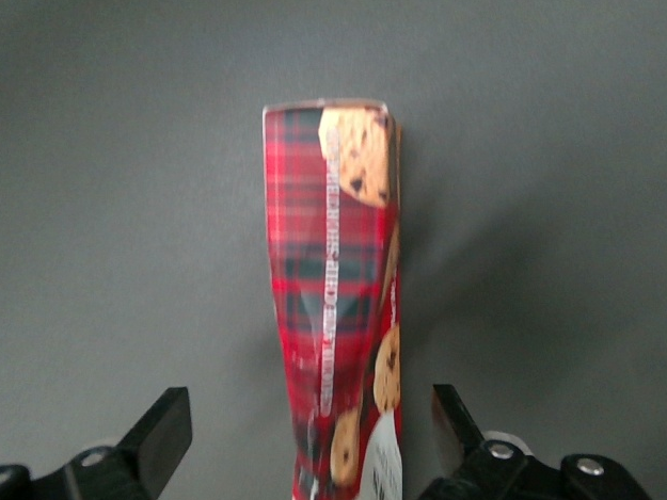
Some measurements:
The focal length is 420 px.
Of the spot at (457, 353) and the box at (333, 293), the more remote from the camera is the spot at (457, 353).
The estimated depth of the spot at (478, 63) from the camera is 21.4cm.
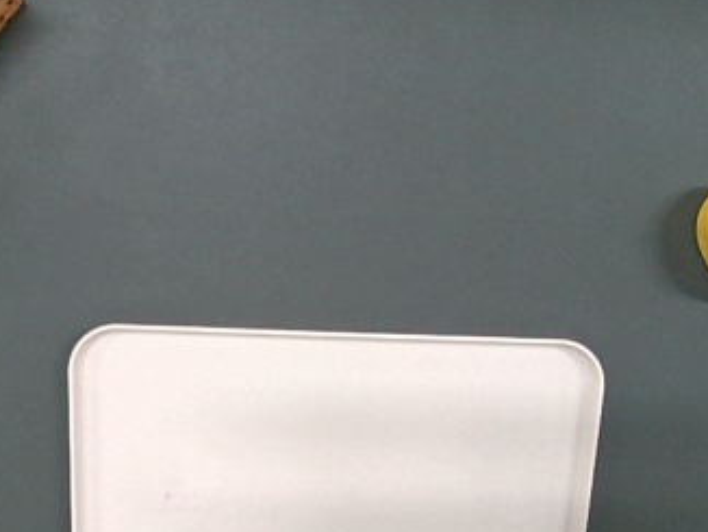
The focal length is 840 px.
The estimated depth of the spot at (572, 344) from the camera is 59.9cm.
